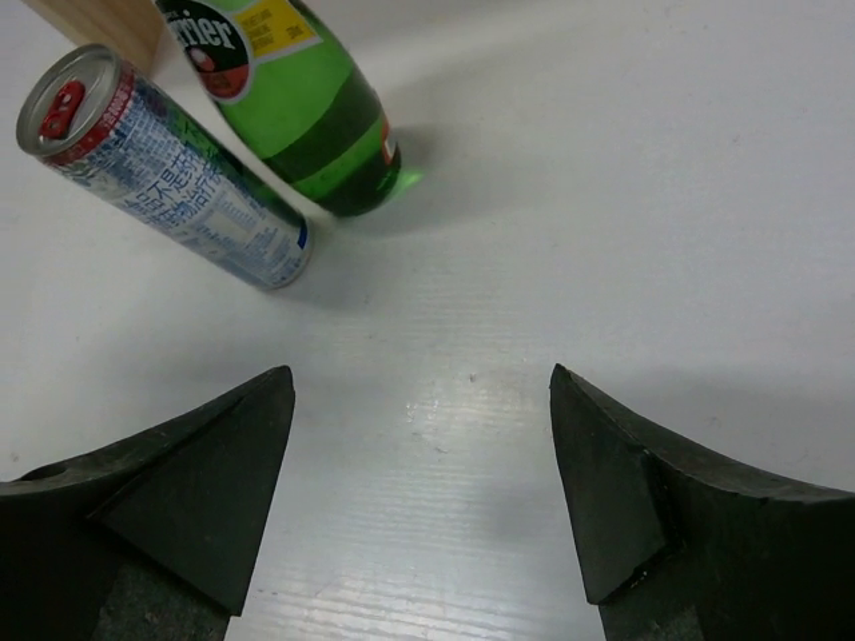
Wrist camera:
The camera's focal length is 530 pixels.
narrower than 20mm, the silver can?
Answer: no
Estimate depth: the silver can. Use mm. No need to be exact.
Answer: 190mm
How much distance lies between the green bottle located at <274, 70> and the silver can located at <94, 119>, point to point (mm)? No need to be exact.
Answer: 71mm
